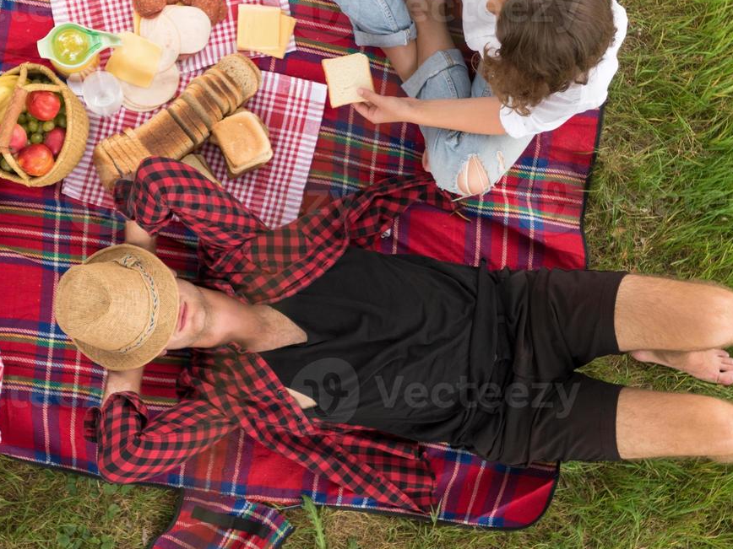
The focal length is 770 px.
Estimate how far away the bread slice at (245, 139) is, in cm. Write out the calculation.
Endpoints: (229, 115), (256, 168)
True size: about 28.9 cm
Size in the image = sqrt((256 - 229)^2 + (168 - 115)^2) = 59 px
Distance from the camera = focal length * true size / size in the image = 770 * 28.9 / 59 = 377.2 cm
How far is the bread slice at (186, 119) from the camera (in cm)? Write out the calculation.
Endpoints: (178, 98), (204, 141)
True size: about 24.0 cm
Size in the image = sqrt((204 - 178)^2 + (141 - 98)^2) = 50 px
Distance from the camera = focal length * true size / size in the image = 770 * 24.0 / 50 = 369.6 cm
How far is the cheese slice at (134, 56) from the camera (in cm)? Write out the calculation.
Endpoints: (112, 51), (159, 70)
True size: about 24.5 cm
Size in the image = sqrt((159 - 112)^2 + (70 - 51)^2) = 51 px
Distance from the camera = focal length * true size / size in the image = 770 * 24.5 / 51 = 369.9 cm
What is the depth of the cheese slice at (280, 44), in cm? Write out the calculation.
Endpoints: (293, 17), (264, 55)
True size: about 24.2 cm
Size in the image = sqrt((293 - 264)^2 + (55 - 17)^2) = 48 px
Distance from the camera = focal length * true size / size in the image = 770 * 24.2 / 48 = 388.2 cm
